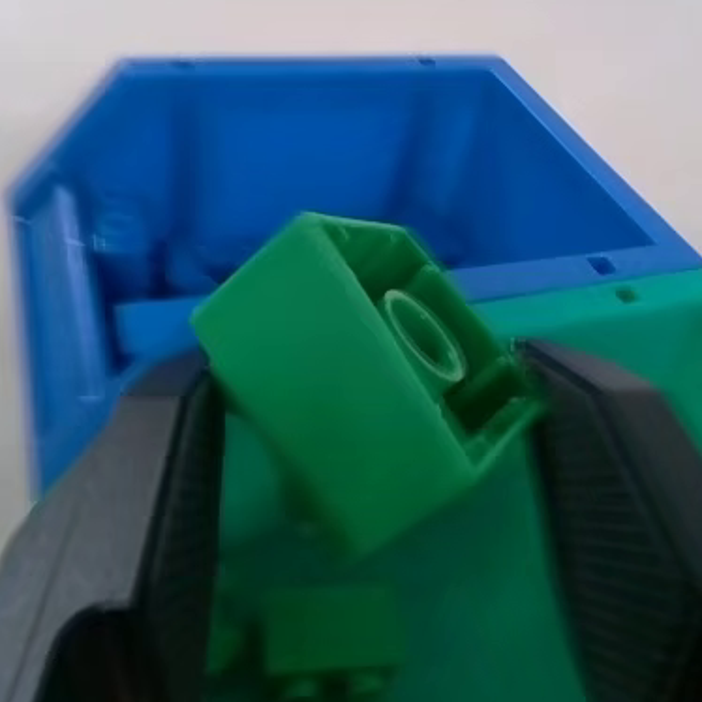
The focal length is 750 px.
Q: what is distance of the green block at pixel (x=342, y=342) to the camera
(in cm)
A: Approx. 8.1cm
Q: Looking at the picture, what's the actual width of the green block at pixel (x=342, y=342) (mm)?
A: Approx. 34mm
